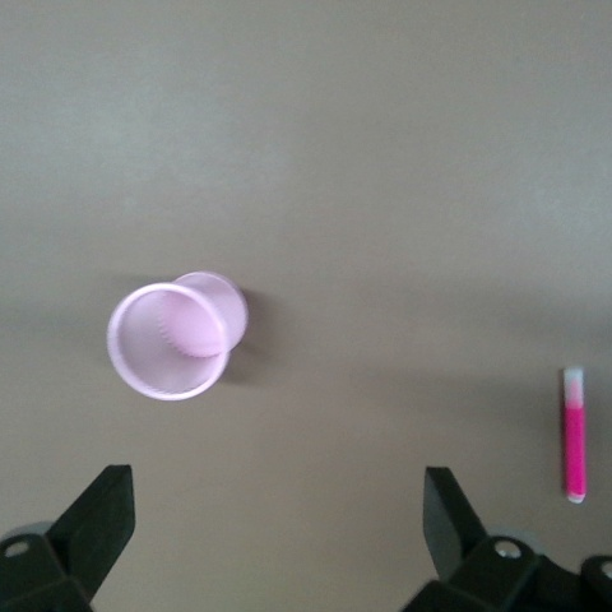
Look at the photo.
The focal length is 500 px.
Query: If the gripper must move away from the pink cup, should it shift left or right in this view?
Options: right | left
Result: right
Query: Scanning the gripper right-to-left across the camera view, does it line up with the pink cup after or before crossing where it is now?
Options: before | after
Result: after
